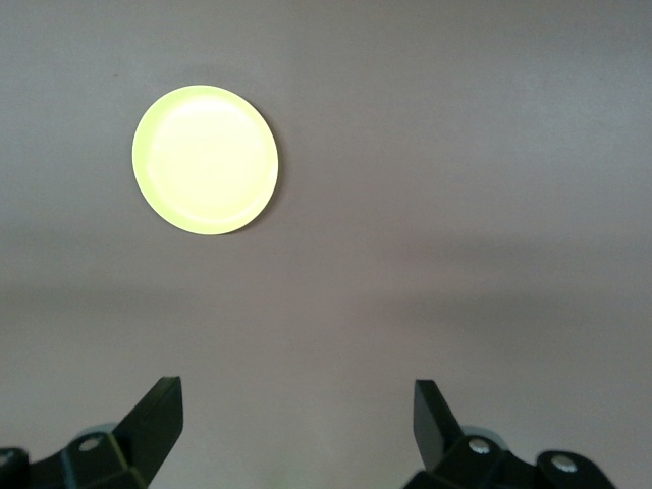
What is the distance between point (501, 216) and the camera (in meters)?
0.525

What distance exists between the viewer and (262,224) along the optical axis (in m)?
0.531

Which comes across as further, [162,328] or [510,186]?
[162,328]

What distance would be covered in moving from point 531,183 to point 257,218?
1.197ft

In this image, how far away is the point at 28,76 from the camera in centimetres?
49.2

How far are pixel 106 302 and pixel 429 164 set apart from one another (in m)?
0.487

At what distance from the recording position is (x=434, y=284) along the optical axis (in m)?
0.547

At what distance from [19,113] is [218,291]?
0.341m

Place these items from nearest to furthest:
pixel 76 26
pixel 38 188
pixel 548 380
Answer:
pixel 76 26 → pixel 38 188 → pixel 548 380

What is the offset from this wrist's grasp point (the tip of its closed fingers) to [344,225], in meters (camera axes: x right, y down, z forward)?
(0.033, -0.087, 0.366)

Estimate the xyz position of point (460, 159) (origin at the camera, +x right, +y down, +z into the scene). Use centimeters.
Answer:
(17.1, -11.2, 50.9)

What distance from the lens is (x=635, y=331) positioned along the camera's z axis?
1.838 ft

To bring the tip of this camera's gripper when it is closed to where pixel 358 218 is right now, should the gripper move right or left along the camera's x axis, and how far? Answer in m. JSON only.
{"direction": "right", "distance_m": 0.050}

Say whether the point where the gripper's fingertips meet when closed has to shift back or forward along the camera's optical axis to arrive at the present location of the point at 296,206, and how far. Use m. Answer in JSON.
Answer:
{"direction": "forward", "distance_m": 0.361}

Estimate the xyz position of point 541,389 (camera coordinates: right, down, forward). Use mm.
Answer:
(317, 214, 582)

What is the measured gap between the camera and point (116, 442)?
0.108 m

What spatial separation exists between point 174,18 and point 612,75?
1.784 ft

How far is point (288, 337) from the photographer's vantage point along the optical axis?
0.567 metres

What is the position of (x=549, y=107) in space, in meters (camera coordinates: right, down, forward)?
(0.279, -0.175, 0.493)

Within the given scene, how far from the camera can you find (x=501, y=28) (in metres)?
0.474

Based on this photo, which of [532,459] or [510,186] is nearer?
[510,186]

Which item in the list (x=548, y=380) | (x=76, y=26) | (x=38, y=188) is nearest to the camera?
(x=76, y=26)

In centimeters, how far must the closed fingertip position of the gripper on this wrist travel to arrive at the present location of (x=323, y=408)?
46.7

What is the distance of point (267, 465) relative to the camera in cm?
61.8

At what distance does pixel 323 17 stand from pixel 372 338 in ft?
1.395

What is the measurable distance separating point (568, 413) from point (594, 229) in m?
0.282

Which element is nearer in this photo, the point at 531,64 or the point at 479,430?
the point at 531,64
